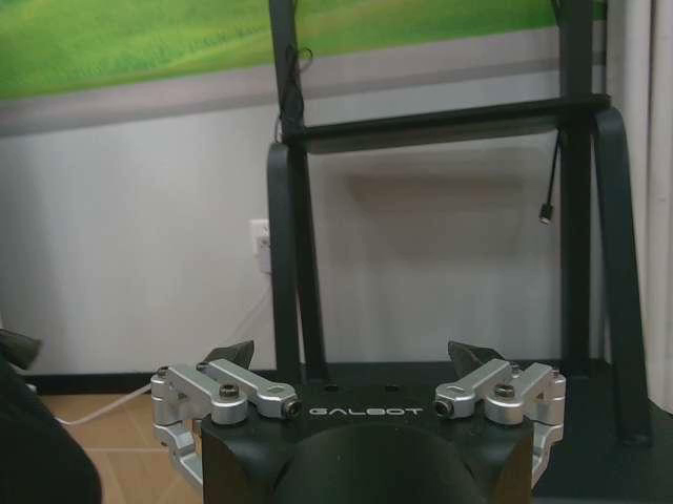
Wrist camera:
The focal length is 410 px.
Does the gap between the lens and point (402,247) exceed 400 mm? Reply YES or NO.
YES

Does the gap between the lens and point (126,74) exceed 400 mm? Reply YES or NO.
YES

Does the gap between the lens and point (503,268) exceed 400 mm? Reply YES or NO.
YES

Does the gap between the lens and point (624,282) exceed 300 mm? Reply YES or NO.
YES

